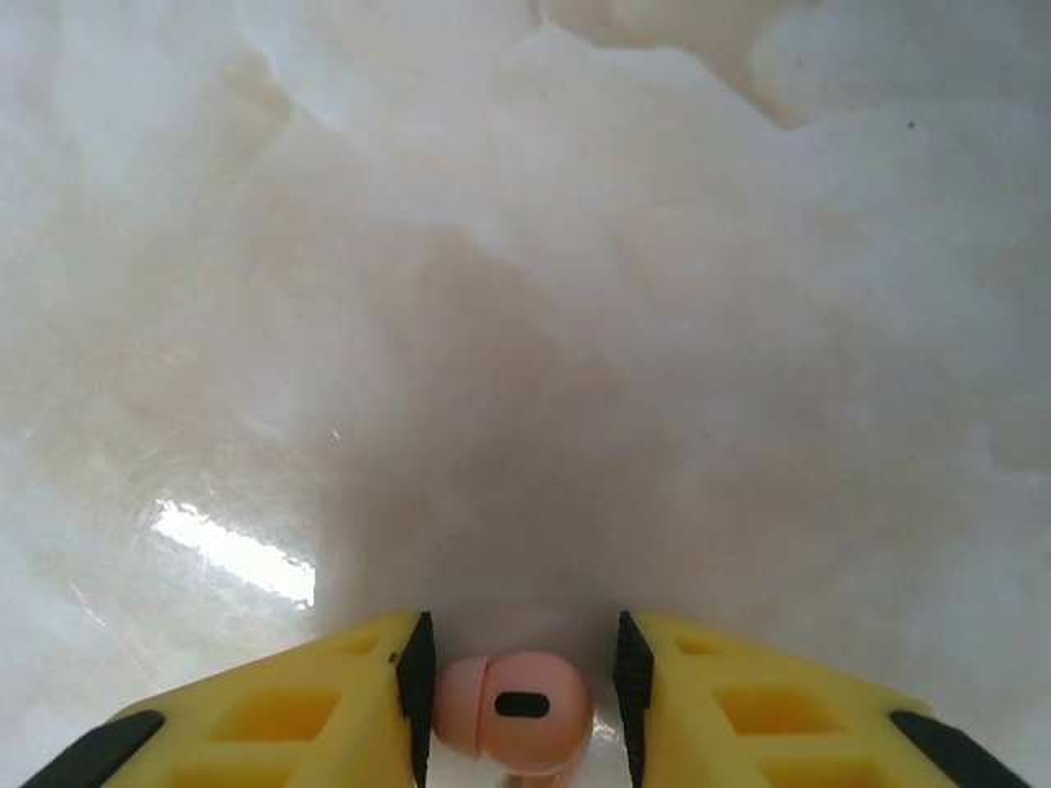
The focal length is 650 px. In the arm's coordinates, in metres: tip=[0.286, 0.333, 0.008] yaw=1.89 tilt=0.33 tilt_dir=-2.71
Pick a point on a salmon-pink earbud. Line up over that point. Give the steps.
Salmon-pink earbud: pixel (513, 710)
Where the gripper would land: (530, 644)
Offset right in the picture ≈ -0.003 m
Offset up in the picture ≈ -0.004 m
Picture right, in the arm's axes = (cos(yaw), sin(yaw)) = (cos(1.89), sin(1.89)) = (-0.314, 0.949)
Picture up, in the arm's axes = (-sin(yaw), cos(yaw)) = (-0.949, -0.314)
Move = offset right × picture right + offset up × picture up = -0.003 × (-0.314, 0.949) + (-0.004) × (-0.949, -0.314) = (0.005, -0.002) m
New position = tip + move = (0.286, 0.333) + (0.005, -0.002) = (0.291, 0.331) m
Length of the move = √(0.005² + (-0.002)²) = 0.005 m
Already lined up (within 0.02 m)? 0.005 < 0.02, so yes
